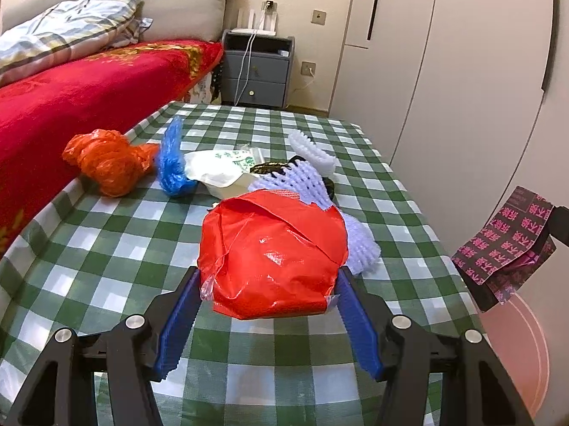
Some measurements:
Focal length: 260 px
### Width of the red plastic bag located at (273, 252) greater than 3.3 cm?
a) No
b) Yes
b

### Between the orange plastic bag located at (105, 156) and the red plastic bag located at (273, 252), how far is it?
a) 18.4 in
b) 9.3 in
b

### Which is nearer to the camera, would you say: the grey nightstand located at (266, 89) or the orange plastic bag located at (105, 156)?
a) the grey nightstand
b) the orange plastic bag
b

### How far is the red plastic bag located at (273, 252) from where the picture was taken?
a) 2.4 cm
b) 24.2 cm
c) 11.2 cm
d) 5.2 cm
c

